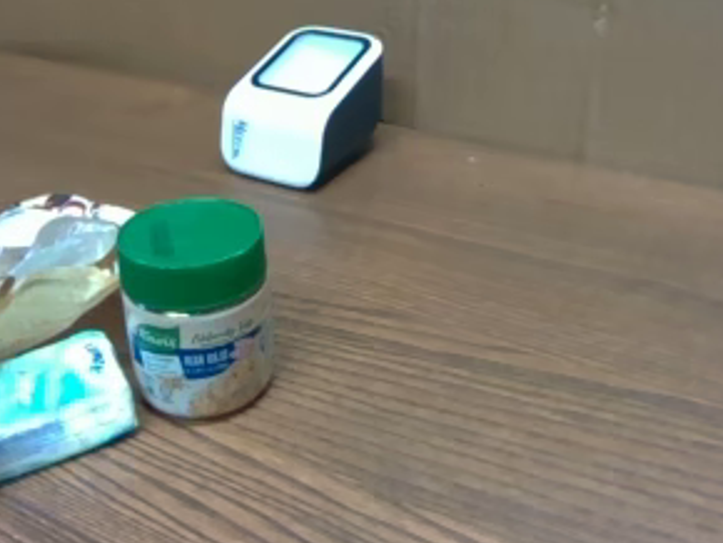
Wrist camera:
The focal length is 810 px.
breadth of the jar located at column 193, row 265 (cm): 6.5
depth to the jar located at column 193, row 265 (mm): 341
